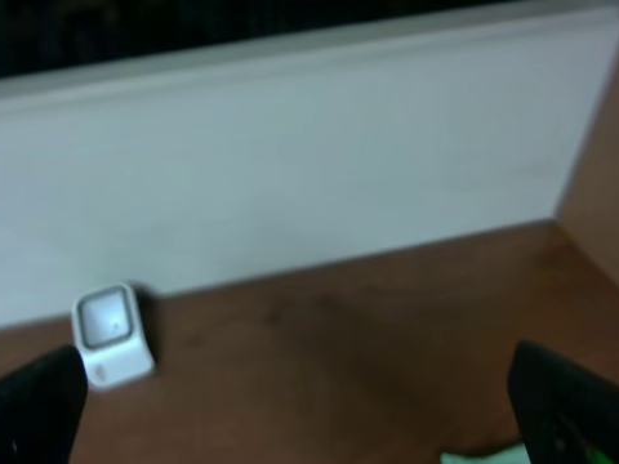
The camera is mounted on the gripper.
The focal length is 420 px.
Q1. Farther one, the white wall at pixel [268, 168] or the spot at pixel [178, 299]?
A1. The spot at pixel [178, 299]

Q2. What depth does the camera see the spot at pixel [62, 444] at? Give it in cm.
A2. 8.3 cm

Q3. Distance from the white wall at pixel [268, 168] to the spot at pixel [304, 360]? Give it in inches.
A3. 11.3 in

